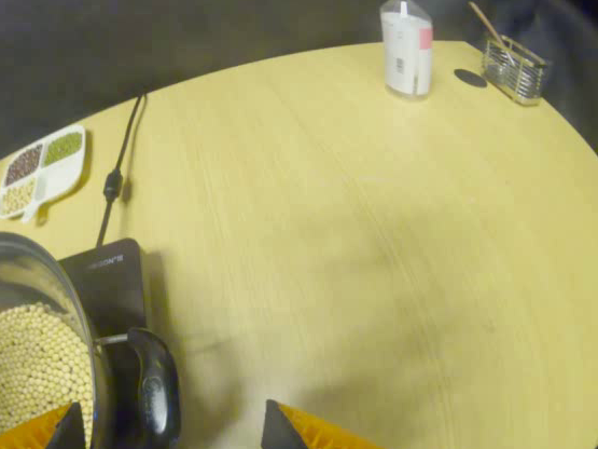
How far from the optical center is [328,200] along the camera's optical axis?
34.0 cm

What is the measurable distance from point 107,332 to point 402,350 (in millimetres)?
228

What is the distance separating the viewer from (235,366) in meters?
0.249

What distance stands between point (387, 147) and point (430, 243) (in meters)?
0.135

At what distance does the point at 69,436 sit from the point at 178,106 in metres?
0.476

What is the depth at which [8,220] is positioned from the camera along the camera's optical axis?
0.344 m

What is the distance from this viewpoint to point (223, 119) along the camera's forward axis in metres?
0.426

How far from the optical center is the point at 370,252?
0.306 meters

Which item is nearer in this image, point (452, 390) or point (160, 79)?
point (452, 390)

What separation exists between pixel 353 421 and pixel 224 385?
0.354ft

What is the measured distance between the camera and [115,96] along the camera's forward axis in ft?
1.495

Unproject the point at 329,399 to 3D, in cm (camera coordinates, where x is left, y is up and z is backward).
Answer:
(-3.3, -14.4, -23.1)

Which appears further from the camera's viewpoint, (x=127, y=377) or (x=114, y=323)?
(x=114, y=323)

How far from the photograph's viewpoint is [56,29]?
1.017ft

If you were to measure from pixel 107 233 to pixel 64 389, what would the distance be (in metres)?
0.203

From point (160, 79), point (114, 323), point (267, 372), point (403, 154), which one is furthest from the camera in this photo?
point (160, 79)

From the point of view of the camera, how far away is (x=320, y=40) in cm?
50.7

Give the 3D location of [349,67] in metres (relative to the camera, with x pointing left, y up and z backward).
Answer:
(-0.099, 0.269, -0.484)

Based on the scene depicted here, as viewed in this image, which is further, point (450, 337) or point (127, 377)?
point (450, 337)

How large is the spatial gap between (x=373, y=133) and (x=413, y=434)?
13.34 inches

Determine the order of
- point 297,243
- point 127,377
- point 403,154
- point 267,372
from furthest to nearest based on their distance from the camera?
point 403,154 > point 297,243 > point 267,372 > point 127,377

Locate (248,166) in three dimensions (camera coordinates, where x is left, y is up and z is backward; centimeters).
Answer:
(5.2, 7.1, -37.2)

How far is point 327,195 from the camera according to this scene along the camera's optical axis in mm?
343
